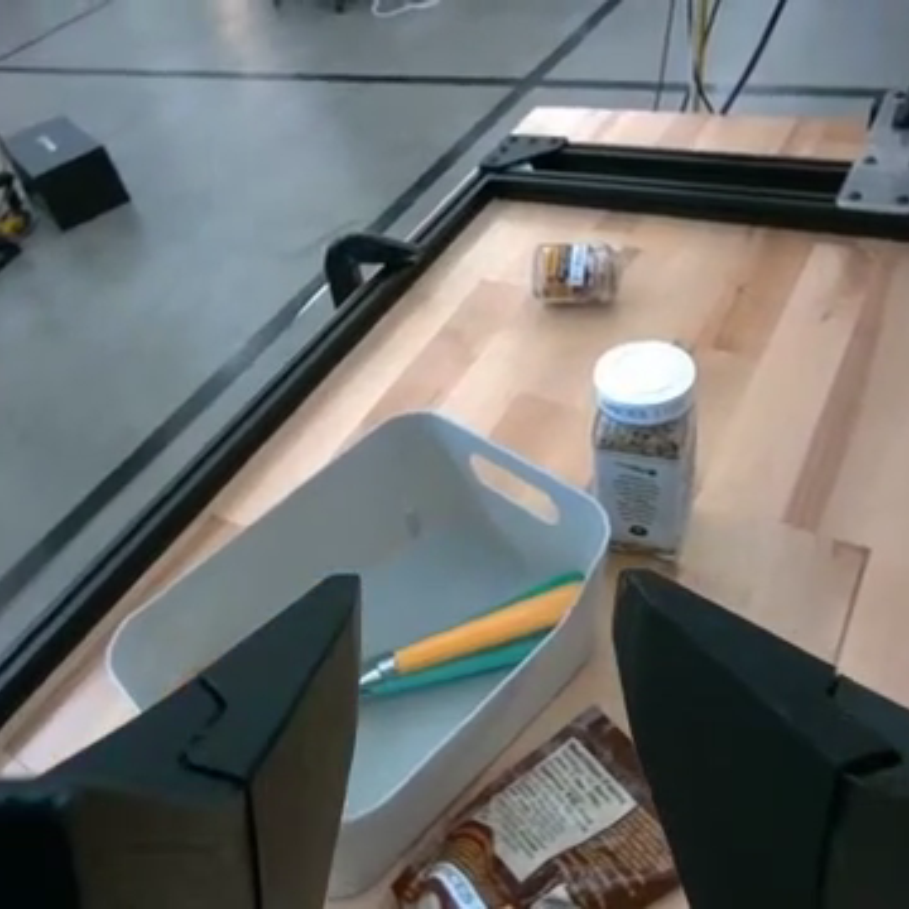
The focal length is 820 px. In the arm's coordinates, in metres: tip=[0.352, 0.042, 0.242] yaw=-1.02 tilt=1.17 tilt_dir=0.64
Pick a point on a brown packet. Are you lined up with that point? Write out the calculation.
Brown packet: at (551, 844)
Spot straight below the gripper: below the picture
Offset right in the picture: about -0.006 m
Offset up in the picture: about 0.063 m
Picture right, in the arm's axes = (cos(yaw), sin(yaw)) = (cos(-1.02), sin(-1.02)) = (0.523, -0.852)
Picture up, in the arm's axes = (-sin(yaw), cos(yaw)) = (0.852, 0.523)
Move = offset right * picture right + offset up * picture up = -0.006 * (0.523, -0.852) + 0.063 * (0.852, 0.523) = (0.051, 0.038) m
Target = tip + move = (0.352, 0.042) + (0.051, 0.038) = (0.403, 0.080) m
Distance to move = sqrt(0.051^2 + 0.038^2) = 0.064 m
Lined up (within 0.02 m)? 0.064 >= 0.02, so no
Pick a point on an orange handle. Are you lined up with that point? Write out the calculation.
Orange handle: at (536, 614)
Spot straight below the gripper: below the picture
Offset right in the picture: about 0.000 m
Offset up in the picture: about 0.156 m
Picture right, in the arm's axes = (cos(yaw), sin(yaw)) = (cos(-1.02), sin(-1.02)) = (0.523, -0.852)
Picture up, in the arm's axes = (-sin(yaw), cos(yaw)) = (0.852, 0.523)
Move = offset right * picture right + offset up * picture up = 0.000 * (0.523, -0.852) + 0.156 * (0.852, 0.523) = (0.133, 0.082) m
Target = tip + move = (0.352, 0.042) + (0.133, 0.082) = (0.485, 0.124) m
Distance to move = sqrt(0.133^2 + 0.082^2) = 0.156 m
Lined up (within 0.02 m)? 0.156 >= 0.02, so no
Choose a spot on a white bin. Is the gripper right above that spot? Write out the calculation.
White bin: at (400, 518)
Spot straight below the gripper: below the picture
Offset right in the picture: about -0.067 m
Offset up in the picture: about 0.237 m
Picture right, in the arm's axes = (cos(yaw), sin(yaw)) = (cos(-1.02), sin(-1.02)) = (0.523, -0.852)
Picture up, in the arm's axes = (-sin(yaw), cos(yaw)) = (0.852, 0.523)
Move = offset right * picture right + offset up * picture up = -0.067 * (0.523, -0.852) + 0.237 * (0.852, 0.523) = (0.167, 0.181) m
Target = tip + move = (0.352, 0.042) + (0.167, 0.181) = (0.519, 0.223) m
Distance to move = sqrt(0.167^2 + 0.181^2) = 0.246 m
Lined up (within 0.02 m)? 0.246 >= 0.02, so no
